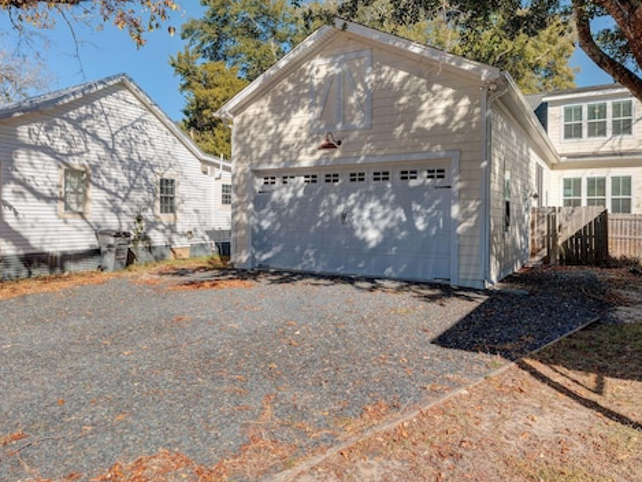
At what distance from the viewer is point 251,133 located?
1172 centimetres

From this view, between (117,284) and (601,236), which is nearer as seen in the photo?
(117,284)

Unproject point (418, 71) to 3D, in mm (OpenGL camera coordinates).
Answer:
(2067, 3628, -9632)

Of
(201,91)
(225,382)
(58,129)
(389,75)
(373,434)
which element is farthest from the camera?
(201,91)

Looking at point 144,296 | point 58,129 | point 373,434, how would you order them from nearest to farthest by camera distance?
1. point 373,434
2. point 144,296
3. point 58,129

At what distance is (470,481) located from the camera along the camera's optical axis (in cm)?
276

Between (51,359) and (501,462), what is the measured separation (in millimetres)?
4420

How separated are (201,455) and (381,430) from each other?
4.10ft

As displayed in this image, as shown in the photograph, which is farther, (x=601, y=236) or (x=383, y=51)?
(x=601, y=236)

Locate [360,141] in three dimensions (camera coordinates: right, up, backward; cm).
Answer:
(89, 228, -1030)

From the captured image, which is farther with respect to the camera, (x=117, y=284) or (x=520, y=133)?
(x=520, y=133)

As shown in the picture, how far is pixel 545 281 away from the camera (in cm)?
1011

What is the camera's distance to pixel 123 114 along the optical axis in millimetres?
13784

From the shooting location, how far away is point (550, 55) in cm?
2483

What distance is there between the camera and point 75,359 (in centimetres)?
477

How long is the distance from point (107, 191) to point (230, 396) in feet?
37.1

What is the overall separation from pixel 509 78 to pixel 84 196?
11393 mm

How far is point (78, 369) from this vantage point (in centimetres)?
448

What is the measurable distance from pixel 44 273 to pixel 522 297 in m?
11.4

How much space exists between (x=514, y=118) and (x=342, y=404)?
31.6ft

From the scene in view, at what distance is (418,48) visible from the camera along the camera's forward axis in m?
9.34

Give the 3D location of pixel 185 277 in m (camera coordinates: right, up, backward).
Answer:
(-3.32, -0.88, -10.90)

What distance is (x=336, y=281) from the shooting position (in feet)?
32.9
